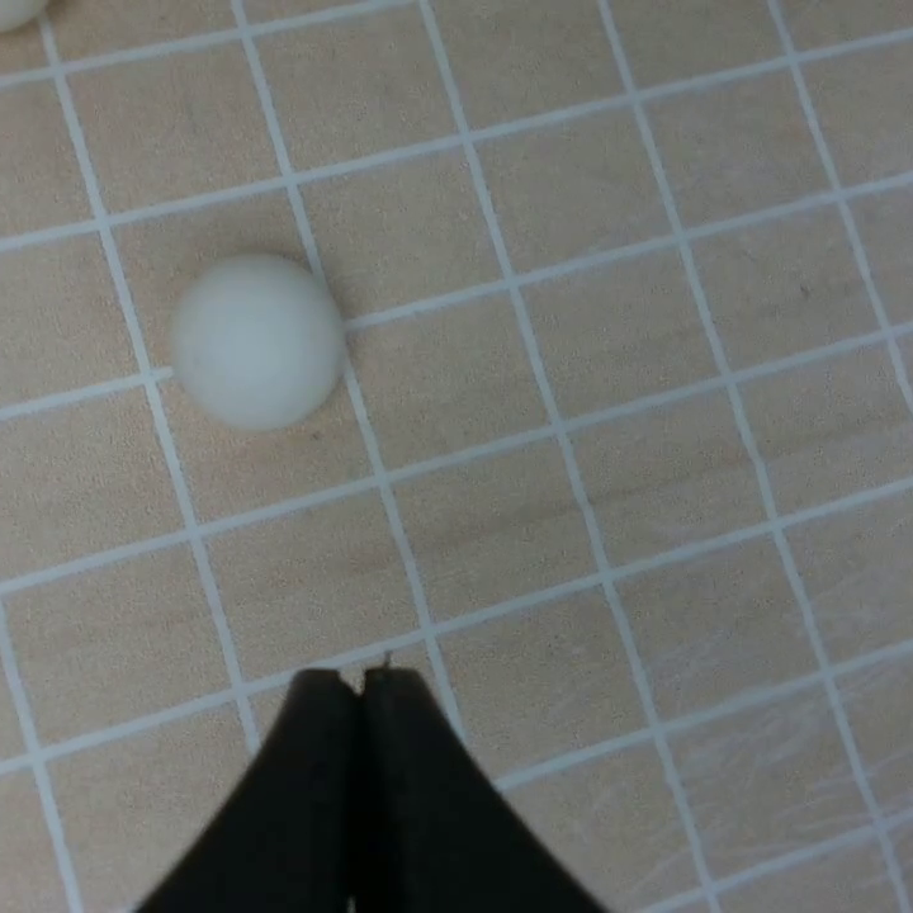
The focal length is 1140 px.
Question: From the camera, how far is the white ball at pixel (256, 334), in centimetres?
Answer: 24.7 cm

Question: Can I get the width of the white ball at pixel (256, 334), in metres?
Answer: 0.038 m

